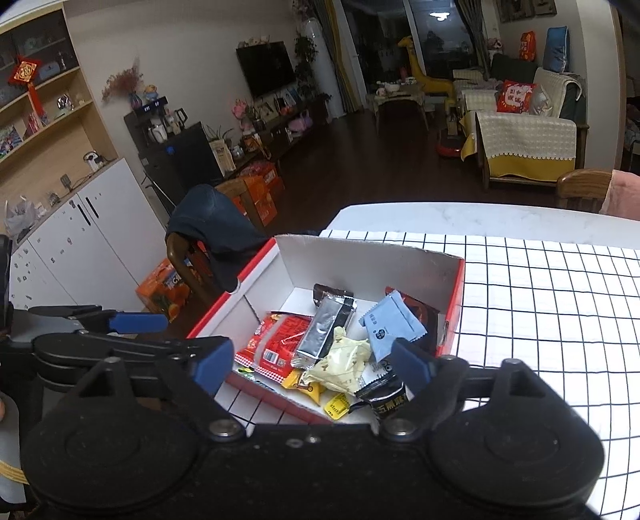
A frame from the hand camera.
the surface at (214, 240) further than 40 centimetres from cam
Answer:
yes
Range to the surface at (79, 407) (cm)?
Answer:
5.0
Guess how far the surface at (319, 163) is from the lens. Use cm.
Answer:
288.3
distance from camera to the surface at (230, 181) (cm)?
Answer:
99.7
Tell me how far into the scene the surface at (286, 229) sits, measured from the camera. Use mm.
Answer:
2082
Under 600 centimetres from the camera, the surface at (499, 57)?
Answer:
yes
